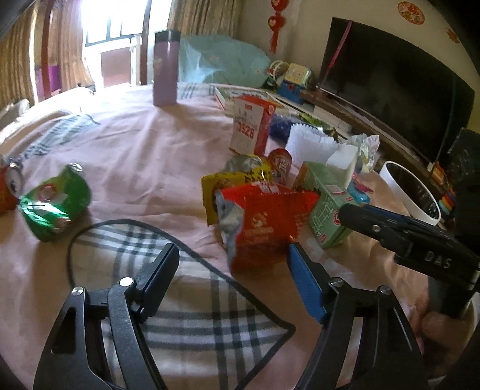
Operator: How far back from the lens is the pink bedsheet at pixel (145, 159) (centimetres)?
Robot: 22.1 centimetres.
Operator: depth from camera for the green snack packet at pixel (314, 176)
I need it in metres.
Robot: 0.173 metres.
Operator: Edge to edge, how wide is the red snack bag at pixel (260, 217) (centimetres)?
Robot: 6.7 centimetres.
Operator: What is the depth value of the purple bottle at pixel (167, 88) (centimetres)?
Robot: 36.0 centimetres.
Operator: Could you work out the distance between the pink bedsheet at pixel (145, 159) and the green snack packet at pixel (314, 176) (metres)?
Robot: 0.203 metres.
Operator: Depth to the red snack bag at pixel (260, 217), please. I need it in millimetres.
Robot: 117 millimetres.
